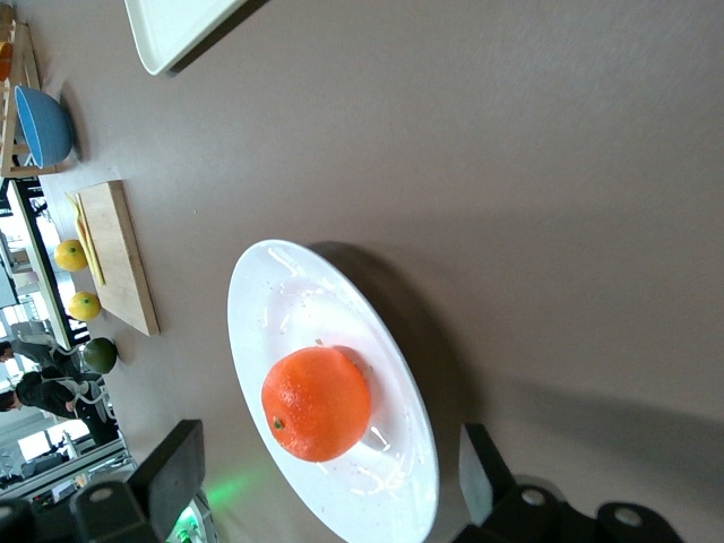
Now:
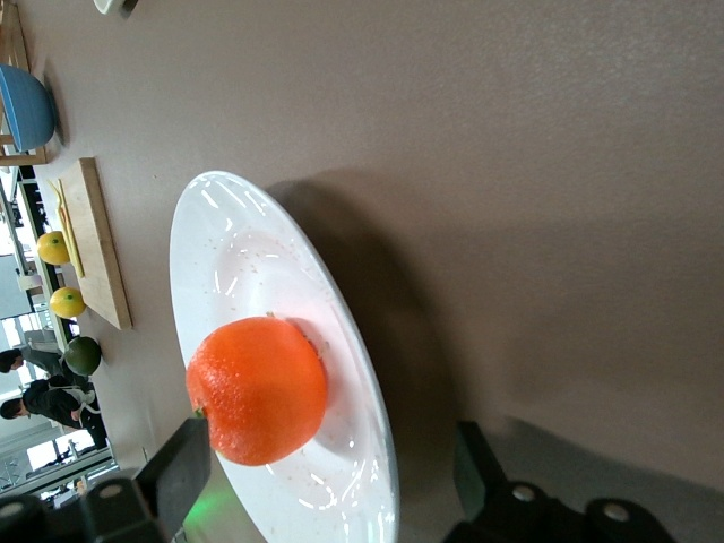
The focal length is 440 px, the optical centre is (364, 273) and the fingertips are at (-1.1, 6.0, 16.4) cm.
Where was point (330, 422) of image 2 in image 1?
[372, 426]
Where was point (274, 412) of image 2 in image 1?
[337, 422]
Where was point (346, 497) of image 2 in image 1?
[390, 482]
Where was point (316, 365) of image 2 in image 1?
[362, 384]
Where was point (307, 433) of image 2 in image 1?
[358, 436]
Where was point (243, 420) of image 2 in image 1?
[315, 429]
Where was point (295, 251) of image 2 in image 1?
[344, 294]
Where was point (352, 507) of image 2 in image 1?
[395, 490]
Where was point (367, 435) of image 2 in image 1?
[406, 434]
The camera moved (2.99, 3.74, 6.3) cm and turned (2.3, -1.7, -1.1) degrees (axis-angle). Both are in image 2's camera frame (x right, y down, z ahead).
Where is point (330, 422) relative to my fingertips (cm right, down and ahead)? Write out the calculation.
Same point in image 1: (372, 426)
Lens distortion: small
Without the rotation = (372, 426) rotated by (-2.3, 1.7, 1.1) degrees = (382, 446)
Disparity in x = 382 − 330 = 52 px
Pixels from centre = 382 − 364 = 18 px
Depth = (focal length × move right − pixels from centre × move ahead) / disparity = (440 × 2.99 − 18 × 6.3) / 52 = (1315.6 − 113.4) / 52 = 1202.2 / 52 = 23.1 cm
Right of the camera = (x − centre x) × depth / focal length = (330 − 364) × 23.1 / 440 = -1.8 cm
Down from the camera = (y − centre y) × depth / focal length = (422 − 273) × 23.1 / 440 = 7.8 cm
Offset = (right, down, depth) − fingertips = (-1.8, 7.8, 23.1) − (-1.1, 6.0, 16.4) = (-0.7, 1.8, 6.7) cm
Between the fingers? no
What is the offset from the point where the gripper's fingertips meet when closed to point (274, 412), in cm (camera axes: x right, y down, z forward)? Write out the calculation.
Same point in image 1: (337, 422)
Lens distortion: small
Without the rotation = (337, 422) rotated by (-2.3, 1.7, 1.1) degrees = (347, 441)
Disparity in x = 347 − 274 = 73 px
Pixels from centre = 347 − 364 = -17 px
Depth = (focal length × move right − pixels from centre × move ahead) / disparity = (440 × 2.99 − (-17) × 6.3) / 73 = (1315.6 − (-107.1)) / 73 = 1422.7 / 73 = 19.5 cm
Right of the camera = (x − centre x) × depth / focal length = (274 − 364) × 19.5 / 440 = -4.0 cm
Down from the camera = (y − centre y) × depth / focal length = (412 − 273) × 19.5 / 440 = 6.2 cm
Offset = (right, down, depth) − fingertips = (-4.0, 6.2, 19.5) − (-1.1, 6.0, 16.4) = (-2.9, 0.2, 3.1) cm
Between the fingers? no
